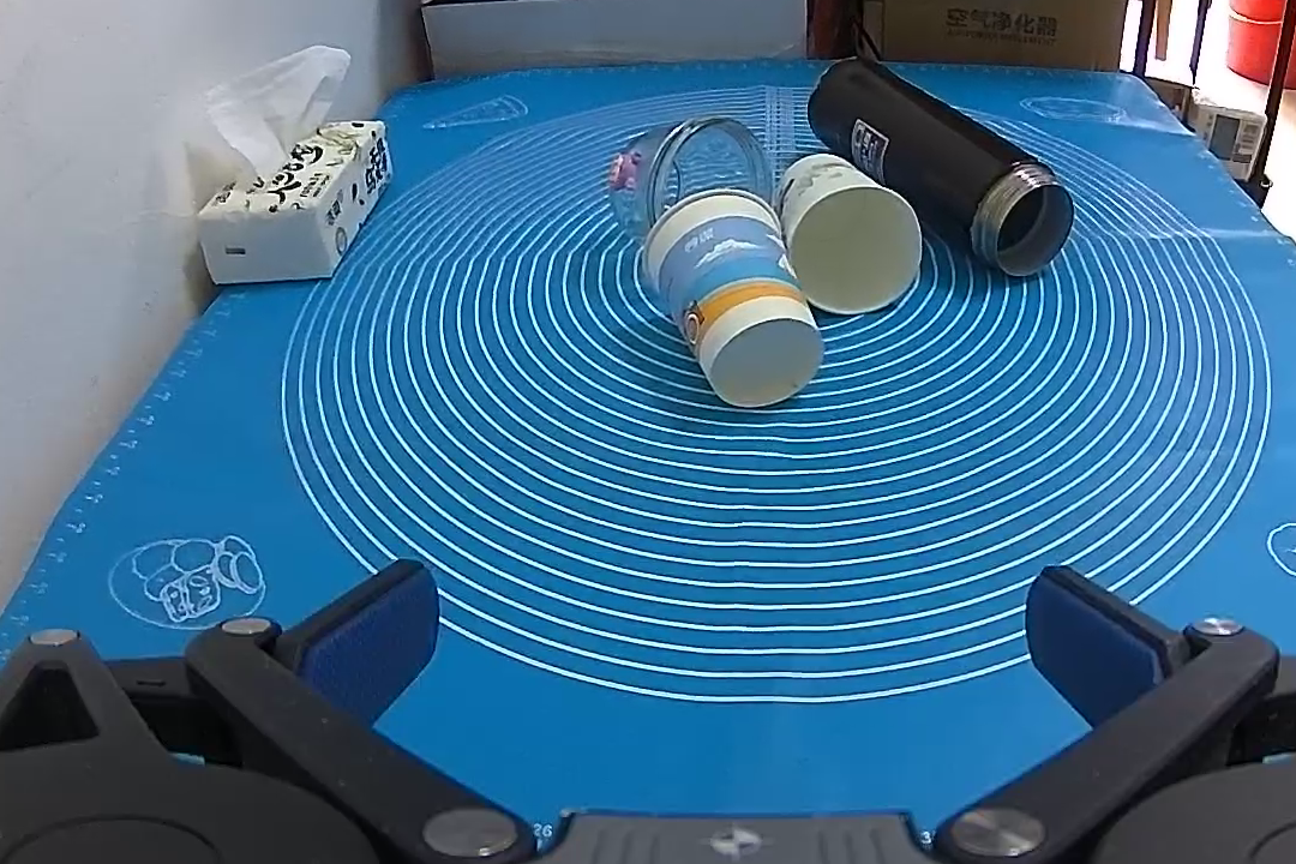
**Question:** Between the white paper cup located at (718, 270) and the black flask located at (984, 193), which would min() with key set to pixel x return, the white paper cup located at (718, 270) or the black flask located at (984, 193)?
**Answer:** the white paper cup

**Question:** Which side of the tissue box located at (291, 221) do I nudge, left or right, so it ends up closer to the middle of the image?
**Answer:** left

**Question:** If the robot turned its wrist camera as little as possible so that the black flask located at (984, 193) just slipped out of view, would it turn left or right?
**Answer:** left

**Question:** The tissue box located at (291, 221) sits toward which compass direction, west or east, if this photo was taken with the camera level and looking north?
**Answer:** west

